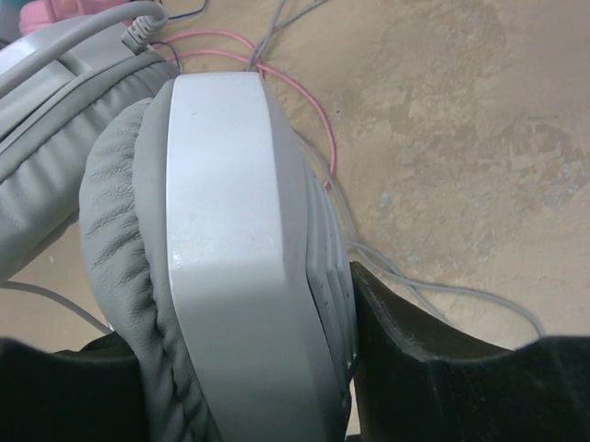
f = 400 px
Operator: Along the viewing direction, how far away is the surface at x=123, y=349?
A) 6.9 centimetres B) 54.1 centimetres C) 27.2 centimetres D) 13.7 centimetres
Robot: A
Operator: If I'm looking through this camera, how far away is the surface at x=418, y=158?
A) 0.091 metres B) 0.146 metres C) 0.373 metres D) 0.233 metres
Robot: C
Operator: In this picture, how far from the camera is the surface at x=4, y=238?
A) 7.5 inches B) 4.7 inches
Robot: B
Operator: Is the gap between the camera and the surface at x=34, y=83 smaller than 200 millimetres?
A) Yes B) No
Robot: A
